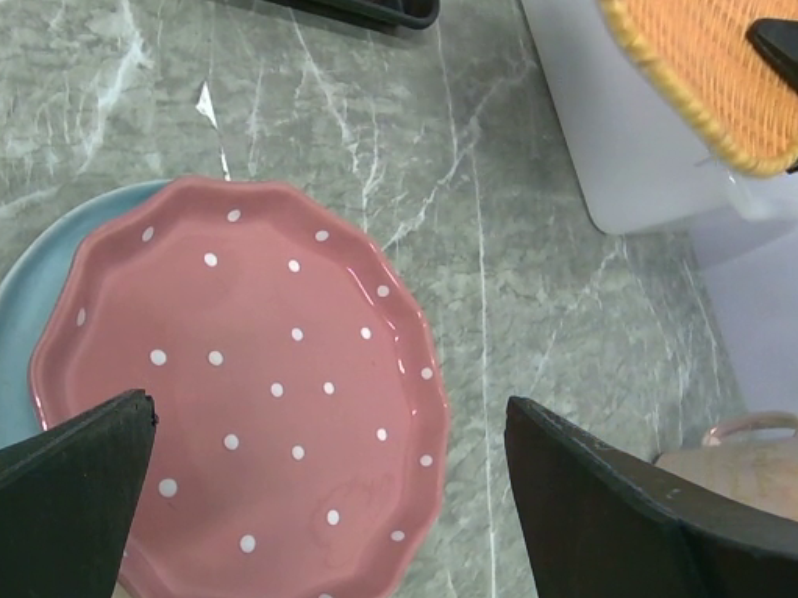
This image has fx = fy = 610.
Which half of the photo would a careless crop have to discard to lose the part of the pink dotted plate near (227, 299), right or left?

left

If you push the pink dotted plate near (227, 299) toward the centre of the photo, on which side of it are you, right or left?

left

